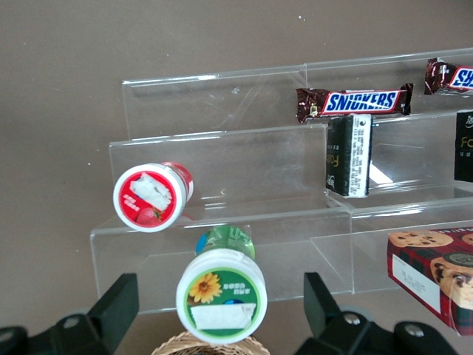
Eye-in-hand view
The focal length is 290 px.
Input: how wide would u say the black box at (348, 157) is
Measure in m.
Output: 0.04
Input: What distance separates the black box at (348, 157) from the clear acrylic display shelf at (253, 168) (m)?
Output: 0.15
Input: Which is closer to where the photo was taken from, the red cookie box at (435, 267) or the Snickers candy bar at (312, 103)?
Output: red cookie box
